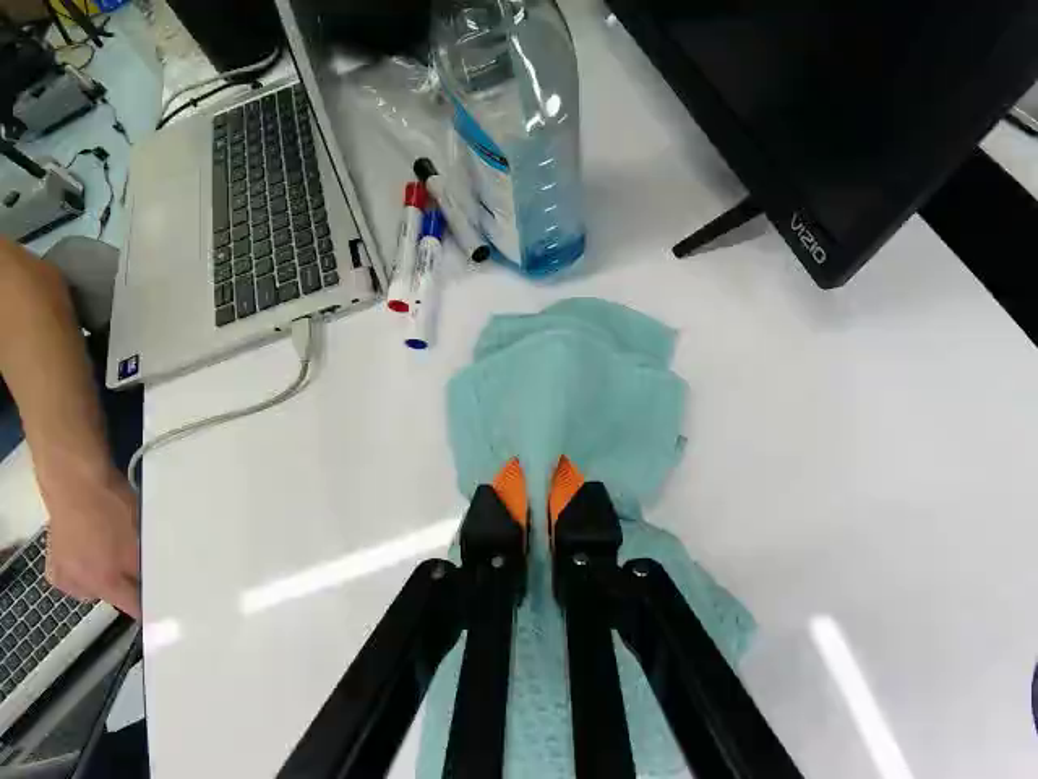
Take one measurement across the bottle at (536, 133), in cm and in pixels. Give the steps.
Real span ≈ 6.3 cm
Edges: (462, 140), (578, 130)
Apparent span = sqrt((578 - 462)^2 + (140 - 130)^2) = 116 px
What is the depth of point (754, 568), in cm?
21.1
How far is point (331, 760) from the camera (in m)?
0.077
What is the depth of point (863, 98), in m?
0.163
